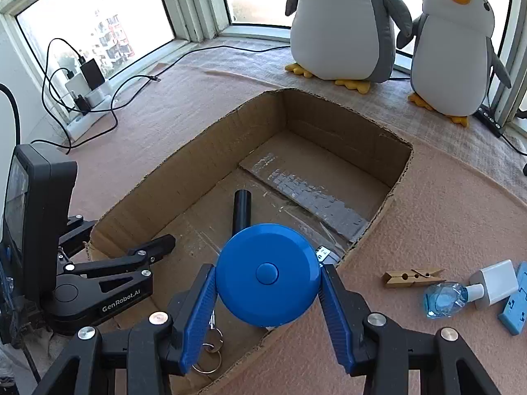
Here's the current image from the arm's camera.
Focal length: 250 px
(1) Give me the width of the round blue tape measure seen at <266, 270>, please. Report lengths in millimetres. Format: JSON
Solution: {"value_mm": 47}
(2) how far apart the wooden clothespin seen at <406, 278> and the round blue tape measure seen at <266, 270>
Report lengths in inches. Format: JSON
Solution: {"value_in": 5.6}
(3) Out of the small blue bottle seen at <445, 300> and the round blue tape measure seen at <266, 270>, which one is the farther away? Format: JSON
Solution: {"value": "small blue bottle"}
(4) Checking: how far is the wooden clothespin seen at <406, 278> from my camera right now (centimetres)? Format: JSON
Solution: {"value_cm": 18.3}
